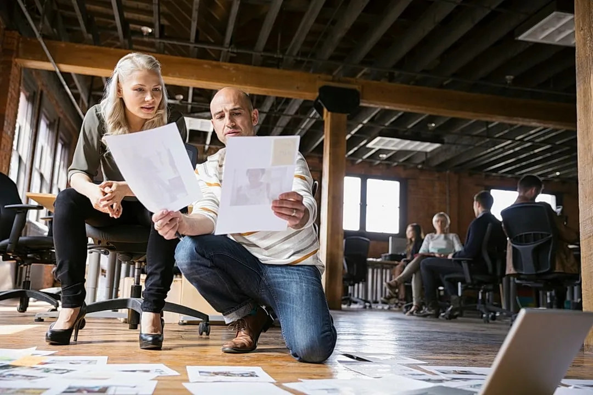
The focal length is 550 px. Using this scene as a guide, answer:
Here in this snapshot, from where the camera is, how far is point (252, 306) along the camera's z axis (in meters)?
1.90

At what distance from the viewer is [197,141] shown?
1056cm

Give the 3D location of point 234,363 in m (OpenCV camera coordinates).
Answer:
(-0.17, 0.46, 1.55)

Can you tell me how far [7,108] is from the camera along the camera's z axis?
19.5 feet

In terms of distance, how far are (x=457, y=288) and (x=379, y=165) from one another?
20.2 feet

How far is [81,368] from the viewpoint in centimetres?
130

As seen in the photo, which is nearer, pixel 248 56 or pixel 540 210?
pixel 540 210

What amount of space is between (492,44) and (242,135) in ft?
16.7

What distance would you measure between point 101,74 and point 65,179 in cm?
388

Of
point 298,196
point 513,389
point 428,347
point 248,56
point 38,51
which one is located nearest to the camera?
point 513,389

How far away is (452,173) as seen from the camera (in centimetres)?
1219

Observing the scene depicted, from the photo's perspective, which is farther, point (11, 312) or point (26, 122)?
point (26, 122)

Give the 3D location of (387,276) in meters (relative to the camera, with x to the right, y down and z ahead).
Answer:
(1.87, 1.61, 11.34)

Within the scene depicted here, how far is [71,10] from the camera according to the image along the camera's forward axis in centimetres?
636

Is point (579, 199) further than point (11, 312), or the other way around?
point (11, 312)

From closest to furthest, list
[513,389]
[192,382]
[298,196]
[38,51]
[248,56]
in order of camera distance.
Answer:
[513,389]
[192,382]
[298,196]
[38,51]
[248,56]

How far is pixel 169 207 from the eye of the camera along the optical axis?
1531mm

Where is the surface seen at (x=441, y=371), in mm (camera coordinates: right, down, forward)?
(403, 485, 1540)

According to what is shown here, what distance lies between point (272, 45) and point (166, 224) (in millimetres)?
5743

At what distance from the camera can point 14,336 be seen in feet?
6.72

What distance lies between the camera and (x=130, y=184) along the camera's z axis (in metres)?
1.48

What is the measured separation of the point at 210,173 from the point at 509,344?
1246 mm

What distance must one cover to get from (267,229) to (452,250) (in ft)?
18.4
